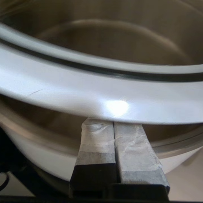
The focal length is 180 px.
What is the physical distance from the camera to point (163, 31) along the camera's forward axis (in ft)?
0.932

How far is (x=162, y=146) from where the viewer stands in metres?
0.134

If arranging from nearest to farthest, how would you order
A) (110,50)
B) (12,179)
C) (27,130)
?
1. (27,130)
2. (12,179)
3. (110,50)

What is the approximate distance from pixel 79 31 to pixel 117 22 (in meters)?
0.070

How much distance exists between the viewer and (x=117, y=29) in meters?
0.313

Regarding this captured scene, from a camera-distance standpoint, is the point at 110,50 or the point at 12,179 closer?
the point at 12,179

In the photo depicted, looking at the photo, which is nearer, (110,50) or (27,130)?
(27,130)

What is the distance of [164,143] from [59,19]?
0.250 metres

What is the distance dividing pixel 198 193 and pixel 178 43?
20.5 centimetres

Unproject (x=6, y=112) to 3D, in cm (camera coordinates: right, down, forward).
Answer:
(-7.1, 0.8, 13.3)

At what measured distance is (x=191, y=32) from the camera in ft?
0.823

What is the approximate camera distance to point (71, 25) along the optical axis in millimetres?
300

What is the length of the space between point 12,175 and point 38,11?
9.08 inches

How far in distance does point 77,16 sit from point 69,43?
4.7 centimetres

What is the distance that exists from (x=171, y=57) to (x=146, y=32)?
0.066 m

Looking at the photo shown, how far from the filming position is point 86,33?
30.5 centimetres

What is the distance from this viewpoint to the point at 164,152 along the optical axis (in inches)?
5.20

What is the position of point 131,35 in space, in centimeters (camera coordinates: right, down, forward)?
(5.1, -11.2, 30.9)

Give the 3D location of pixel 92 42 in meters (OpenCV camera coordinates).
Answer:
(-0.015, -0.100, 0.305)

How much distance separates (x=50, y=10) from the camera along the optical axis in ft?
0.904

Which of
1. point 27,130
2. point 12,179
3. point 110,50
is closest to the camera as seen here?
point 27,130

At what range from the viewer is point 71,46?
0.297m

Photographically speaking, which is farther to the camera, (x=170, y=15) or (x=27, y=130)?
(x=170, y=15)
